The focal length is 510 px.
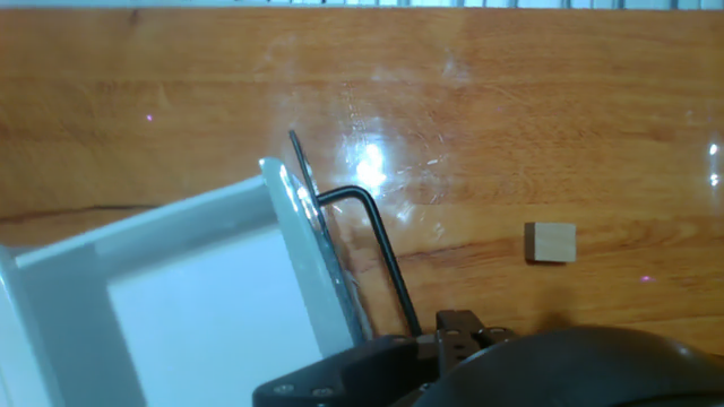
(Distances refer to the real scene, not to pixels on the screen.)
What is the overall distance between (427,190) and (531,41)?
0.500ft

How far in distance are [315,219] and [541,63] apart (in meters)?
0.280

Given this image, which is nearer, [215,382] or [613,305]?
[215,382]

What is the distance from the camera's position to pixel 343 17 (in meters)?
0.431

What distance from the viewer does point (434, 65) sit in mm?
428

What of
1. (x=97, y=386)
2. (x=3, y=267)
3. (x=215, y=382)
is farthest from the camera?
(x=215, y=382)

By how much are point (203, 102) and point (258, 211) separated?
18.1 centimetres

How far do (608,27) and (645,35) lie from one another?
0.032 metres

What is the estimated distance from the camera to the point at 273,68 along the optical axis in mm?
429

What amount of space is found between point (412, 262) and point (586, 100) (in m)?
0.197

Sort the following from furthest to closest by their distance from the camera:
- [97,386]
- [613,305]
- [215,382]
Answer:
[613,305] → [215,382] → [97,386]

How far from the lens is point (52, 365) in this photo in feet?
0.745

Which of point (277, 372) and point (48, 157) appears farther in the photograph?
point (48, 157)

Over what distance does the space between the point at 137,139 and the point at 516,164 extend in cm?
31.4

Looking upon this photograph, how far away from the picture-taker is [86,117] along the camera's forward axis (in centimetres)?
42.9

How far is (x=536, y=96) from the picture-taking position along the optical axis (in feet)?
1.394

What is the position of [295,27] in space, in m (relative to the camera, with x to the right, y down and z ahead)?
(-0.062, -0.150, 0.431)

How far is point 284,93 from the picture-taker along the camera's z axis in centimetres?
42.8

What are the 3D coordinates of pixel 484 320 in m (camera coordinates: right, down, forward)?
(0.093, 0.093, 0.412)

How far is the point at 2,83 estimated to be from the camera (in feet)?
1.414

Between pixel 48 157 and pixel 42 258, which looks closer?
pixel 42 258

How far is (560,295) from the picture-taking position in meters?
0.413

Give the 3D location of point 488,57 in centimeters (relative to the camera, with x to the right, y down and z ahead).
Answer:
(9.9, -12.4, 42.8)
